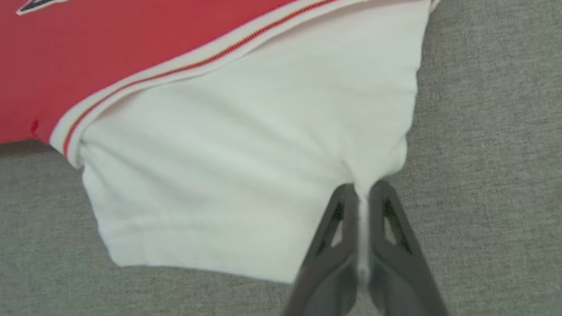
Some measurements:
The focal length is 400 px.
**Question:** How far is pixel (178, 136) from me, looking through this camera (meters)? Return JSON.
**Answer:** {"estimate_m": 0.169}

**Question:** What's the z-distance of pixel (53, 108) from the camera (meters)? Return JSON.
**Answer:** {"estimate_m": 0.196}

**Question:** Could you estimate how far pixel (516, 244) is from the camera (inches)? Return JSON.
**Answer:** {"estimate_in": 5.3}

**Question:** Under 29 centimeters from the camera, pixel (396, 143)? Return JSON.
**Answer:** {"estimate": true}

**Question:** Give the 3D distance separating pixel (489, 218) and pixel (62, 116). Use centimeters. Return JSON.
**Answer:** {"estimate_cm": 18.5}

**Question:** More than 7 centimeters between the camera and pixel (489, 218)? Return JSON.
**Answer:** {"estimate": true}

